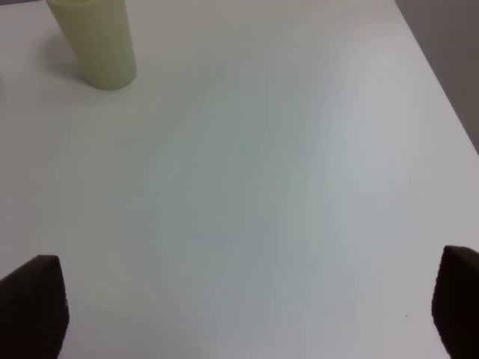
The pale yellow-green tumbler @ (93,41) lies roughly 38.3 centimeters from the fingertips.
